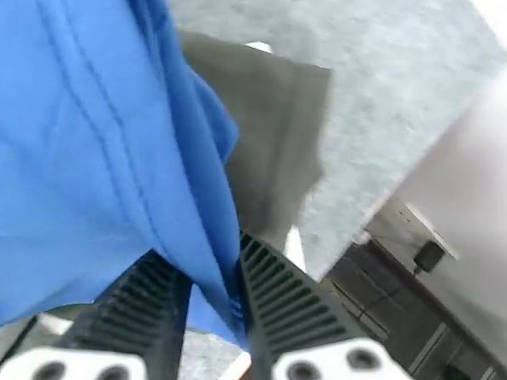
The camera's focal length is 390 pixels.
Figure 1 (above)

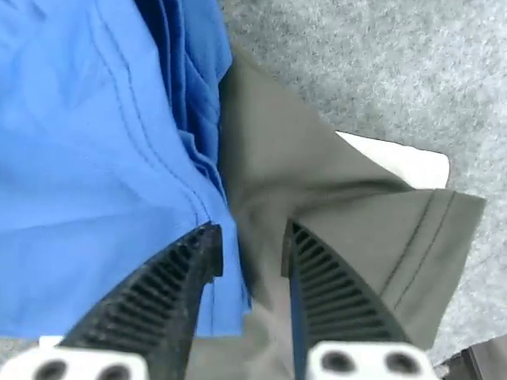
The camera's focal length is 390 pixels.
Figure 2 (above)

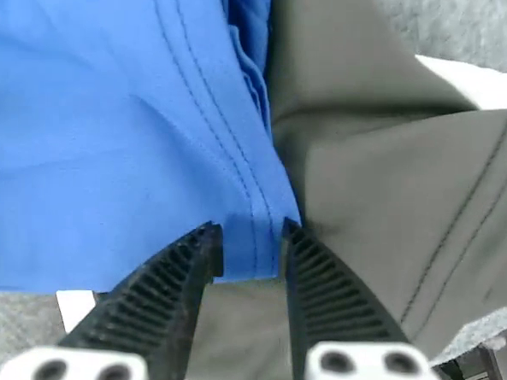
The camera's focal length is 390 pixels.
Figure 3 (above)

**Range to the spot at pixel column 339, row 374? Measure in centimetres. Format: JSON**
{"answer_cm": 7.4}

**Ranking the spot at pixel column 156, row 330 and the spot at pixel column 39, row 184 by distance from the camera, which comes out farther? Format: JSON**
{"answer": "spot at pixel column 39, row 184"}

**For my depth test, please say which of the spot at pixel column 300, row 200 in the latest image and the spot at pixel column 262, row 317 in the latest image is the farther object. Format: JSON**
{"answer": "spot at pixel column 262, row 317 in the latest image"}

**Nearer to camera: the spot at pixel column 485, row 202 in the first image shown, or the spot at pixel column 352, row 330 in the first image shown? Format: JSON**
{"answer": "spot at pixel column 352, row 330 in the first image shown"}

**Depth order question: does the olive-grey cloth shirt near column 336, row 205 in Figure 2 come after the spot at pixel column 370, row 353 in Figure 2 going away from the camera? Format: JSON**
{"answer": true}

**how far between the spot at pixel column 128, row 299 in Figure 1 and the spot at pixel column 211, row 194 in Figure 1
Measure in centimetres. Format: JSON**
{"answer_cm": 4.3}

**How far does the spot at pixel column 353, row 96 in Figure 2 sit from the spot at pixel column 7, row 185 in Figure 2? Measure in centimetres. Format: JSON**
{"answer_cm": 15.7}

